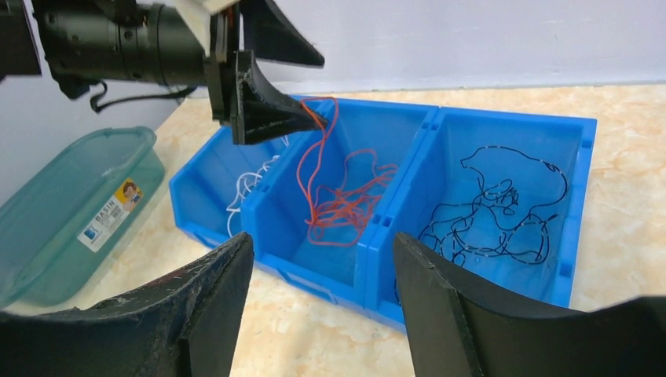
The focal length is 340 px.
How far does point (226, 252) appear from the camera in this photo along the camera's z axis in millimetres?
114

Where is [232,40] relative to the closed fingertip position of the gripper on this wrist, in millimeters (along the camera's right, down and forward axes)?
(-69, -130, 97)

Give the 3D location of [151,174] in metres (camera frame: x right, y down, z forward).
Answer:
(-0.339, -0.030, 0.630)

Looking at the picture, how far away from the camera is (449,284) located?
0.09 metres

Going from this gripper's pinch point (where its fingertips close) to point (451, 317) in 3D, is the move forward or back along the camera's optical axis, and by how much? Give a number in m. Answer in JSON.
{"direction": "back", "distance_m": 0.069}

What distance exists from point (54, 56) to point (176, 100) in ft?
2.42

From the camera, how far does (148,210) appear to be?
615 millimetres

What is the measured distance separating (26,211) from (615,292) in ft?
2.96

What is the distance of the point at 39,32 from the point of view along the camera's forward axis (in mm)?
220

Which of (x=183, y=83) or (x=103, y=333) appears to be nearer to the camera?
(x=103, y=333)

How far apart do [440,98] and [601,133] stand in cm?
23.6

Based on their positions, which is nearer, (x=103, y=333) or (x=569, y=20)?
(x=103, y=333)

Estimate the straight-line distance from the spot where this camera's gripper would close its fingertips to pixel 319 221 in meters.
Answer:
0.33

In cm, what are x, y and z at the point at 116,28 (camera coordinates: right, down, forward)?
(-14.7, -11.0, 22.7)

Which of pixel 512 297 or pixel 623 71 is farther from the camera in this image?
pixel 623 71

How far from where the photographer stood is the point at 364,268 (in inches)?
12.23

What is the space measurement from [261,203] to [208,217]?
0.557ft

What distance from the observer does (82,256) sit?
1.696ft

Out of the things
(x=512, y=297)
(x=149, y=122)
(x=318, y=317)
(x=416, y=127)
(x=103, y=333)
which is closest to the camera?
(x=103, y=333)

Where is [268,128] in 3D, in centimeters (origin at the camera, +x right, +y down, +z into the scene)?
(-5.7, -5.4, 29.6)

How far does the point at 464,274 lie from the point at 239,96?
206 mm

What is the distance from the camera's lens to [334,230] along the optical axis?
1.520 feet

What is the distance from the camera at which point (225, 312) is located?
0.355ft

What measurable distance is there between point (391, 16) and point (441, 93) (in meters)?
0.16

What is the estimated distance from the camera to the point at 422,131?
379mm

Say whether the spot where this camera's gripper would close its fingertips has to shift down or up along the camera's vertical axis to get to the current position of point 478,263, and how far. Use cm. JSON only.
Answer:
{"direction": "down", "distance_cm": 5.9}

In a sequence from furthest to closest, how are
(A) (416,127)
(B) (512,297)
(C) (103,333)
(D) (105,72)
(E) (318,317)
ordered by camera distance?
(A) (416,127) → (E) (318,317) → (D) (105,72) → (B) (512,297) → (C) (103,333)
